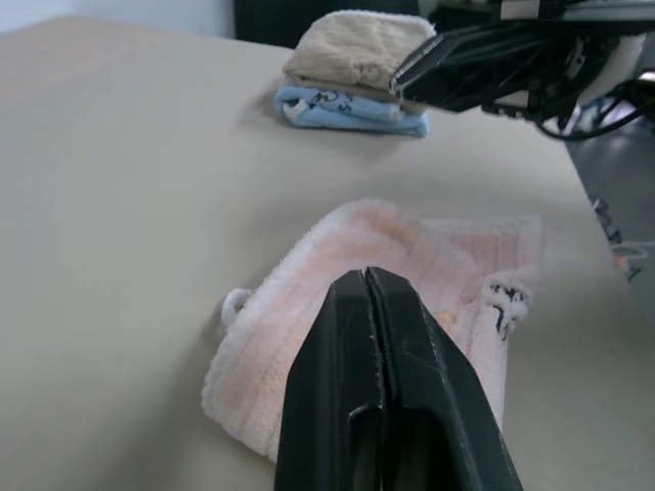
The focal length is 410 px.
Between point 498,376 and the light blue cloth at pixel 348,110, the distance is 33.0 centimeters.
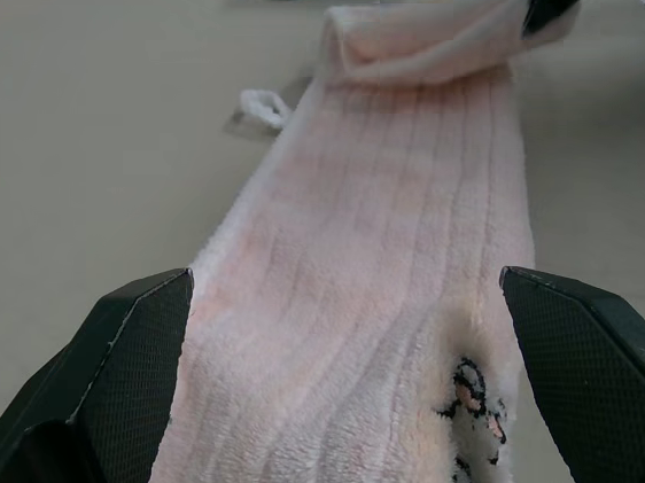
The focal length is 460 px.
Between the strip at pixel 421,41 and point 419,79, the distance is 1.8 centimeters.
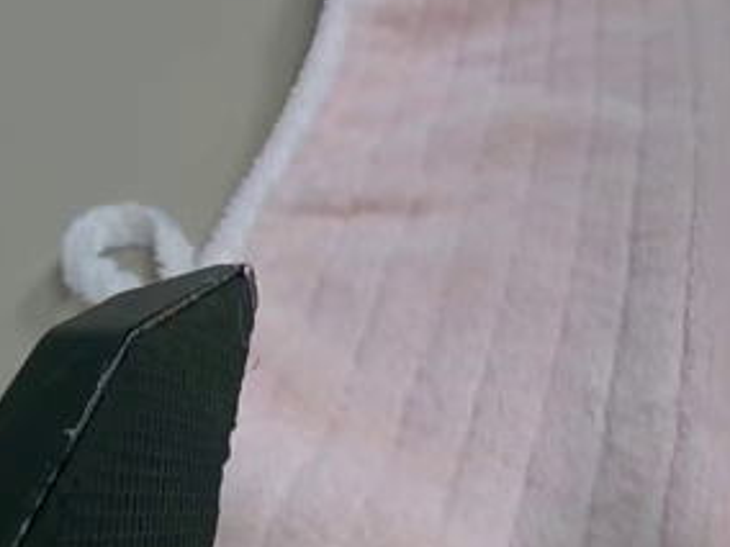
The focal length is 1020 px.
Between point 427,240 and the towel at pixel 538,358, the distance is 4.0 centimeters.
